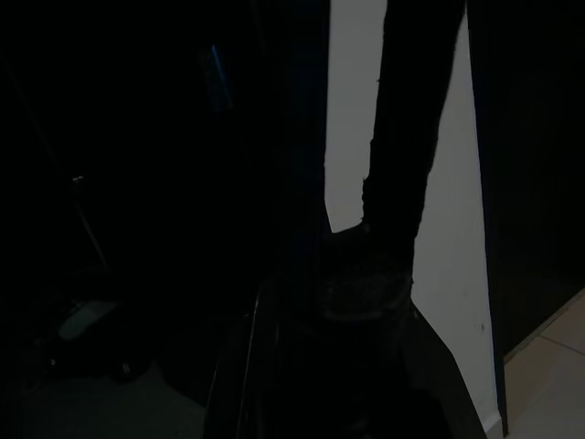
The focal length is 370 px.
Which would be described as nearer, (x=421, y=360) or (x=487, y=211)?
(x=421, y=360)

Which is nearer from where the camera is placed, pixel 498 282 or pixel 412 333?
pixel 412 333

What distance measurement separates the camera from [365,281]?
0.246 feet

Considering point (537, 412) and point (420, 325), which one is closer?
point (420, 325)

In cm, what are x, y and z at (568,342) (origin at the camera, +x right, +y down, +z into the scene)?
(77.0, 35.8, 102.9)

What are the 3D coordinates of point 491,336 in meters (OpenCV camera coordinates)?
(0.409, 0.250, 0.755)

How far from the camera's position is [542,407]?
88.7 centimetres

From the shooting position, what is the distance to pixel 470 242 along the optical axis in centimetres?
62.7

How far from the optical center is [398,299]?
0.225ft

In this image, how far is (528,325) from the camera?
923 millimetres

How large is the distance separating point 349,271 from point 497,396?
3.051 feet

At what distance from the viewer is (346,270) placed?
87mm

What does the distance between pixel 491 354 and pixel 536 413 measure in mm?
264

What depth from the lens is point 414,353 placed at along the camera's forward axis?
0.068 metres

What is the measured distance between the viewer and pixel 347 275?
8.2cm

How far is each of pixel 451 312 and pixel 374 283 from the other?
25.47 inches

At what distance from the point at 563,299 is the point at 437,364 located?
125.9 centimetres

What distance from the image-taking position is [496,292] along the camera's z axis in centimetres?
73.2

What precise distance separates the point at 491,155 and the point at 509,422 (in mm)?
652

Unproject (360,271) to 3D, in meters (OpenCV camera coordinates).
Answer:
(0.015, 0.013, 0.082)

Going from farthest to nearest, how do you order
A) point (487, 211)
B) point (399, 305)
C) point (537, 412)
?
point (537, 412), point (487, 211), point (399, 305)

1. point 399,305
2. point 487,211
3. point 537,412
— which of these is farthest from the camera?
point 537,412

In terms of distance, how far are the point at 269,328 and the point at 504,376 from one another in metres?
0.932
